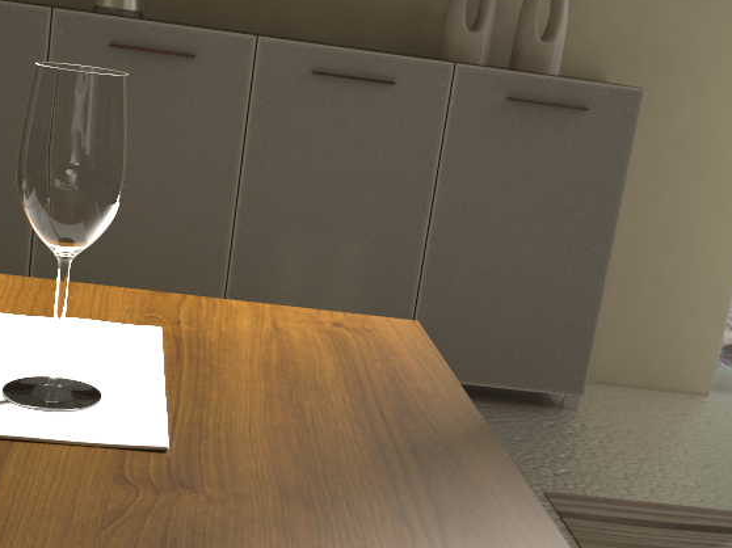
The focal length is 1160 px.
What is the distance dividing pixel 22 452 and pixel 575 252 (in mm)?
2998

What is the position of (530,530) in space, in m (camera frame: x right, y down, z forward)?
(0.10, 0.16, 0.72)

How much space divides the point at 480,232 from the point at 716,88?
3.28ft

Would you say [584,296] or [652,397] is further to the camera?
[652,397]

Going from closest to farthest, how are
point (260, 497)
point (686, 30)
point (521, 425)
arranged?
1. point (260, 497)
2. point (521, 425)
3. point (686, 30)

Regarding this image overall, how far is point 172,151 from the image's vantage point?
132 inches

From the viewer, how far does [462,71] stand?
11.2 feet

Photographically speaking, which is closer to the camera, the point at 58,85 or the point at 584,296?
the point at 58,85

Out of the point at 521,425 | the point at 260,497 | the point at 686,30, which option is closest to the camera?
the point at 260,497

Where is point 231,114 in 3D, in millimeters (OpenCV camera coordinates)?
(-390, -461, 3354)

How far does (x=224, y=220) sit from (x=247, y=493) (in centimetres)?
275

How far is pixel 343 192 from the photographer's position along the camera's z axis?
11.3 ft

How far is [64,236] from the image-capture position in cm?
77

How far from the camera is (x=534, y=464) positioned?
317 cm

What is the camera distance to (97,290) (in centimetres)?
114

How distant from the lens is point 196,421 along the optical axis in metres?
0.82

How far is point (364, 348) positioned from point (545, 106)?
2515 millimetres

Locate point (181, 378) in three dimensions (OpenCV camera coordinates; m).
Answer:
(-0.15, 0.08, 0.91)

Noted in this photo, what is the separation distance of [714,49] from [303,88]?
1.41m

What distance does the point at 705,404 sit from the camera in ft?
13.2

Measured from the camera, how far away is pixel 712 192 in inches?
156

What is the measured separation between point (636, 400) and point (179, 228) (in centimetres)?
164

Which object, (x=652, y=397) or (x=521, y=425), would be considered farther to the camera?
(x=652, y=397)
